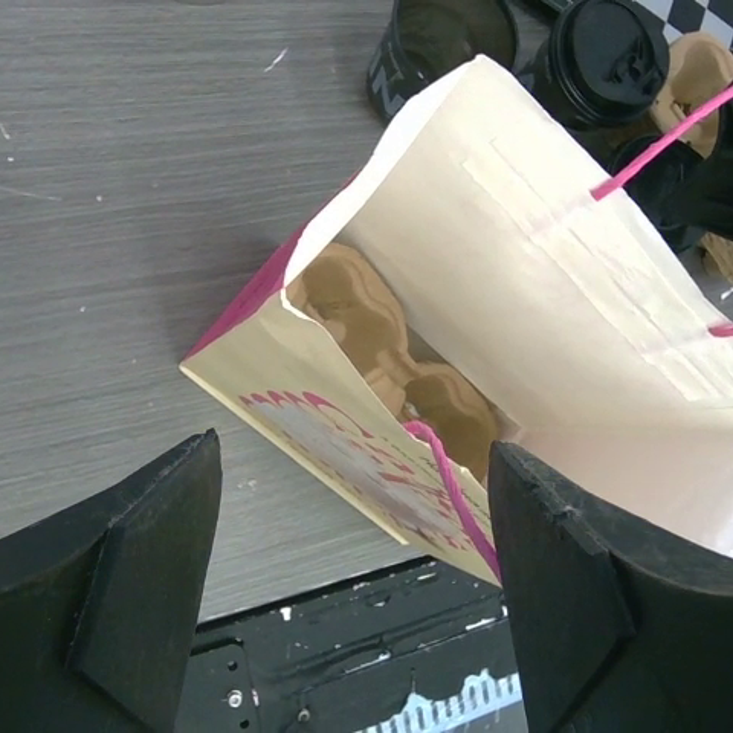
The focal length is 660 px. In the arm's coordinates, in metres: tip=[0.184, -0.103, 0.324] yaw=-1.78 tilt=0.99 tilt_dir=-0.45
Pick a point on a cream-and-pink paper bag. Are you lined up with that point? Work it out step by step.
Cream-and-pink paper bag: at (541, 283)
Spot straight below the gripper: (198, 431)
Error right in the picture ≈ 0.127 m
Error up in the picture ≈ 0.069 m
Picture right, in the arm's axes = (cos(yaw), sin(yaw)) = (cos(-1.78), sin(-1.78)) = (-0.208, -0.978)
Picture up, in the arm's axes = (-sin(yaw), cos(yaw)) = (0.978, -0.208)
Move = error right × picture right + error up × picture up = 0.127 × (-0.208, -0.978) + 0.069 × (0.978, -0.208) = (0.041, -0.139) m
New position = tip + move = (0.184, -0.103) + (0.041, -0.139) = (0.225, -0.242) m
Length of the move = √(0.041² + (-0.139)²) = 0.145 m
Lined up (within 0.02 m)? 0.145 ≥ 0.02, so no
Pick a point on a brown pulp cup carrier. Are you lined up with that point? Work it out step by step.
Brown pulp cup carrier: at (338, 290)
Spot straight below the gripper: (198, 431)
Error right in the picture ≈ 0.072 m
Error up in the picture ≈ 0.086 m
Picture right, in the arm's axes = (cos(yaw), sin(yaw)) = (cos(-1.78), sin(-1.78)) = (-0.208, -0.978)
Picture up, in the arm's axes = (-sin(yaw), cos(yaw)) = (0.978, -0.208)
Move = error right × picture right + error up × picture up = 0.072 × (-0.208, -0.978) + 0.086 × (0.978, -0.208) = (0.069, -0.088) m
New position = tip + move = (0.184, -0.103) + (0.069, -0.088) = (0.253, -0.191) m
Length of the move = √(0.069² + (-0.088)²) = 0.112 m
Lined up (within 0.02 m)? 0.112 ≥ 0.02, so no
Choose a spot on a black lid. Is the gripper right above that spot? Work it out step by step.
Black lid: at (617, 45)
Spot straight below the gripper: (198, 431)
Error right in the picture ≈ 0.260 m
Error up in the picture ≈ 0.261 m
Picture right, in the arm's axes = (cos(yaw), sin(yaw)) = (cos(-1.78), sin(-1.78)) = (-0.208, -0.978)
Picture up, in the arm's axes = (-sin(yaw), cos(yaw)) = (0.978, -0.208)
Move = error right × picture right + error up × picture up = 0.260 × (-0.208, -0.978) + 0.261 × (0.978, -0.208) = (0.201, -0.309) m
New position = tip + move = (0.184, -0.103) + (0.201, -0.309) = (0.385, -0.412) m
Length of the move = √(0.201² + (-0.309)²) = 0.369 m
Lined up (within 0.02 m)? 0.369 ≥ 0.02, so no
